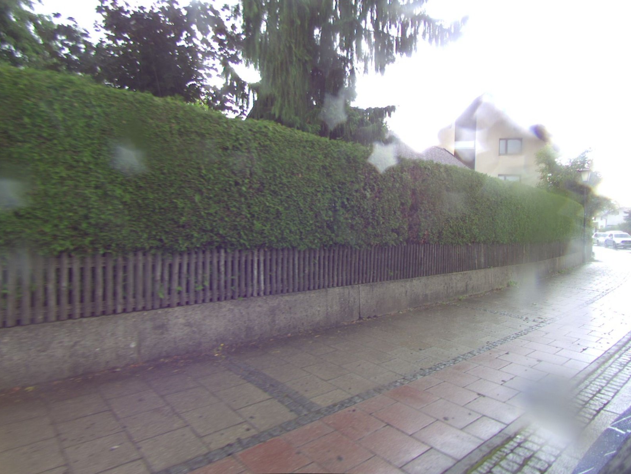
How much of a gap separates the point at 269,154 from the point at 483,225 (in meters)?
5.81

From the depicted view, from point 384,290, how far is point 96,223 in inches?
166

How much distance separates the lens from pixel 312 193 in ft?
16.7

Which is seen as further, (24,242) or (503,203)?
(503,203)

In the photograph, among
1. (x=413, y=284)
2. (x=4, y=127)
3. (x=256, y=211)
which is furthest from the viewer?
(x=413, y=284)

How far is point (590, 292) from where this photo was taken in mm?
9064

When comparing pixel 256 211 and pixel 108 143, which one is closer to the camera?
pixel 108 143

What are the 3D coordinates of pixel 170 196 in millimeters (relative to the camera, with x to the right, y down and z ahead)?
(-1436, -381, 3831)

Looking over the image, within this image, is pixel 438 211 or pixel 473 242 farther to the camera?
pixel 473 242

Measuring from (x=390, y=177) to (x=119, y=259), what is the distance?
412 cm

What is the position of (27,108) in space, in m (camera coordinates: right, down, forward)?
(-2.31, -0.99, 3.07)

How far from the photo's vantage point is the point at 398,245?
653cm

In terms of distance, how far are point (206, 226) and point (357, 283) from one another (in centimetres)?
254

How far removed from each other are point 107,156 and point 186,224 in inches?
37.3

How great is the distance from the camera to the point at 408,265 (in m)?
7.22

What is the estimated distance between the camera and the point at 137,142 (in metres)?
3.60

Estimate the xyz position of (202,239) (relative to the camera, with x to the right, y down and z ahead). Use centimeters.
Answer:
(-121, 2, 413)

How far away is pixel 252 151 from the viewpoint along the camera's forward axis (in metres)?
4.48

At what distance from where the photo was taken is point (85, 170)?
3.35 meters

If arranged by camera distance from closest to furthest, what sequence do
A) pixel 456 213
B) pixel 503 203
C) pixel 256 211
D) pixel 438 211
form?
1. pixel 256 211
2. pixel 438 211
3. pixel 456 213
4. pixel 503 203

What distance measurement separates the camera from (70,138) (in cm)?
325

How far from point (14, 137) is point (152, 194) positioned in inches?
44.1

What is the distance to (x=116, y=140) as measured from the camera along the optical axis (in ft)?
11.5
